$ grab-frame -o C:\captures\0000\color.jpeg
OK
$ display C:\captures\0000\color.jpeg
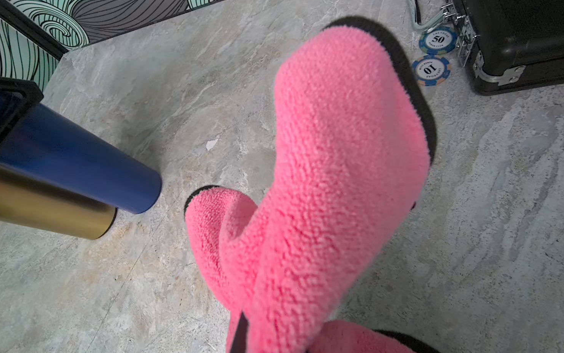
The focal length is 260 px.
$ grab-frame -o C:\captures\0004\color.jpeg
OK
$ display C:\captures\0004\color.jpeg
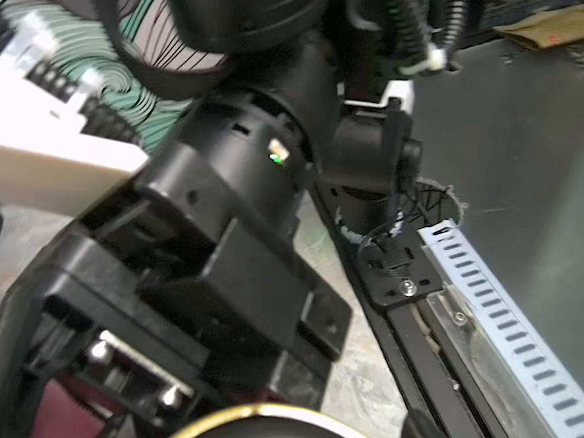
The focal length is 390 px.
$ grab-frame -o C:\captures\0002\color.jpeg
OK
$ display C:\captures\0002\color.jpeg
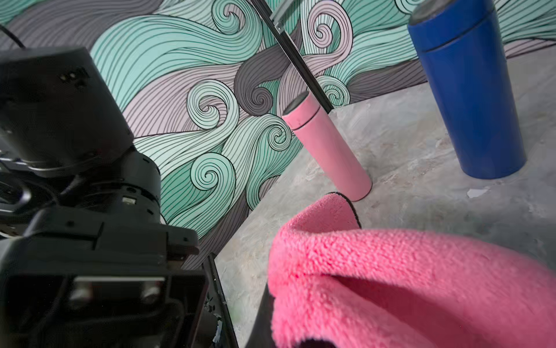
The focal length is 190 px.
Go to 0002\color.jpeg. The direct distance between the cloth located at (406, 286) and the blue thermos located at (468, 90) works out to 255 millimetres.
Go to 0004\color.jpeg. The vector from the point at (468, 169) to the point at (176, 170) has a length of 486 millimetres.
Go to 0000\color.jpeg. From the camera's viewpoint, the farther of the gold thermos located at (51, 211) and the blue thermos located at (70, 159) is the gold thermos.
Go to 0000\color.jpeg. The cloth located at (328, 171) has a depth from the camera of 70 millimetres.
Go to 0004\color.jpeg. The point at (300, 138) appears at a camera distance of 142 millimetres.
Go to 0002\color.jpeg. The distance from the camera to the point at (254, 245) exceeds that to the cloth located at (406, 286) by 505 millimetres.
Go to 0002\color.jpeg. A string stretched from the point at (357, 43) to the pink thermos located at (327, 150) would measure 460 millimetres.
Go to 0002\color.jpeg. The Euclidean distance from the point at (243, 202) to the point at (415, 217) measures 590 millimetres.
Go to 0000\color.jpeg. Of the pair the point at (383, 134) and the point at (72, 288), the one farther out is the point at (72, 288).
